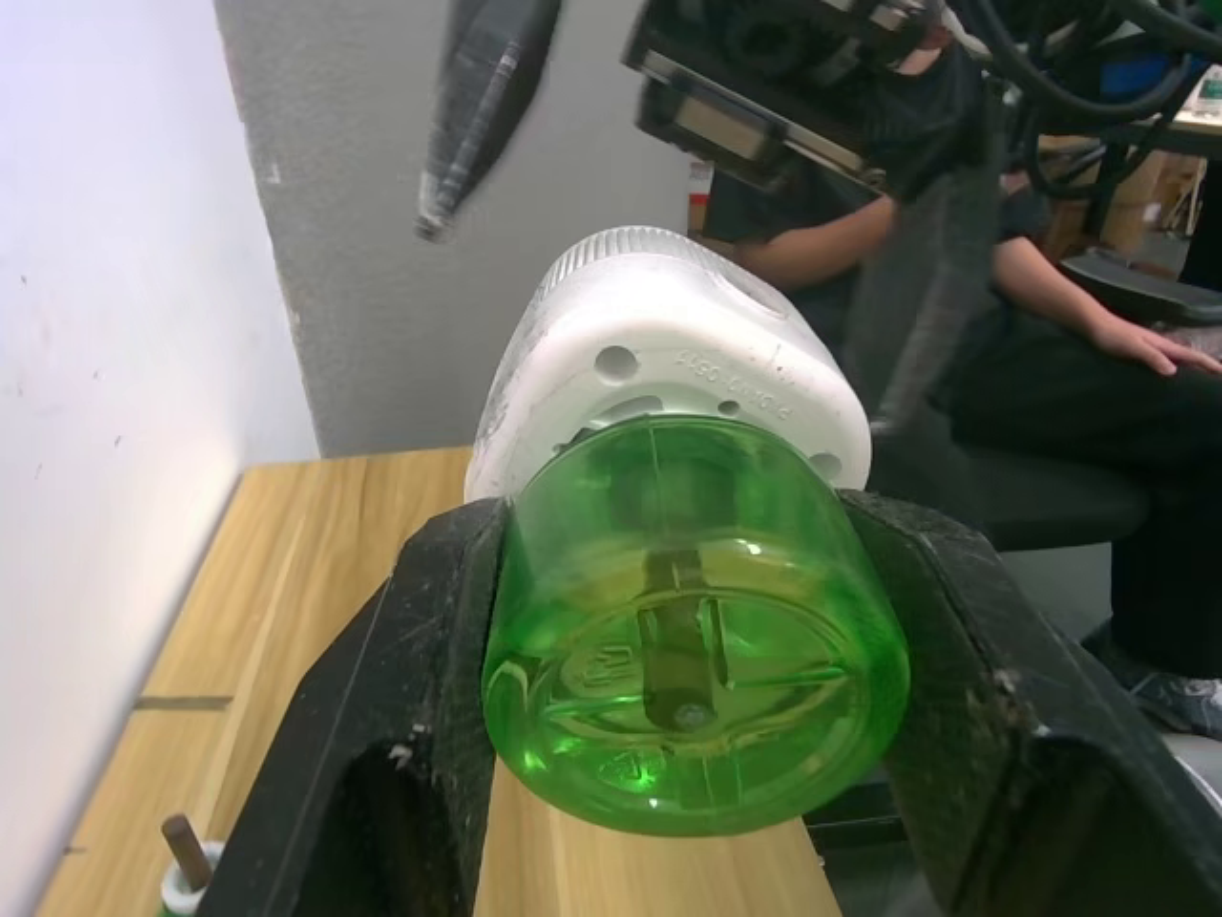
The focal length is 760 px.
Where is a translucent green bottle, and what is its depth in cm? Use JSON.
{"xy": [697, 663], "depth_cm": 7.4}
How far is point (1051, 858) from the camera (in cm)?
6.1
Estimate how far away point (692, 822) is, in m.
0.08
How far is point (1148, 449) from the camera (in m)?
0.95
